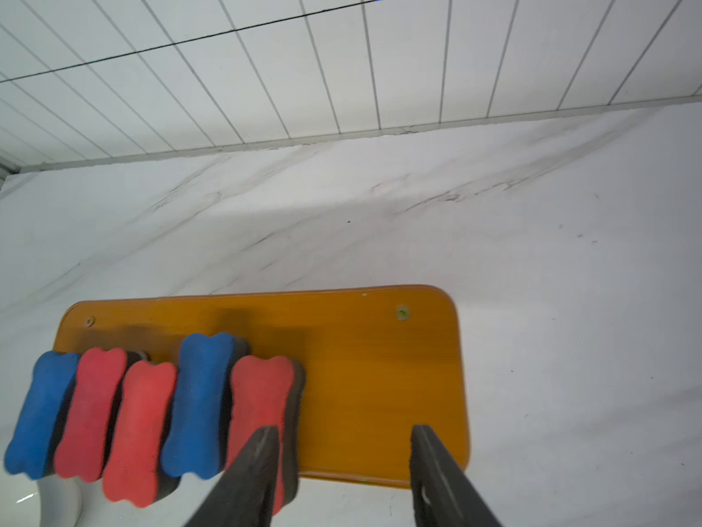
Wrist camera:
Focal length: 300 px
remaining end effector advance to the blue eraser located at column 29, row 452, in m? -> Close to 0.058 meters.
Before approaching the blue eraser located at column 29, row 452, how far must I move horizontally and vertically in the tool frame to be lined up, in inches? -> Move 7.8 inches to the left and 3.7 inches down.
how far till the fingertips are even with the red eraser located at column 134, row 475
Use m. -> The red eraser located at column 134, row 475 is 0.041 meters ahead.
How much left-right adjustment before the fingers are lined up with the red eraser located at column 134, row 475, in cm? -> Something like 11.9 centimeters to the left.
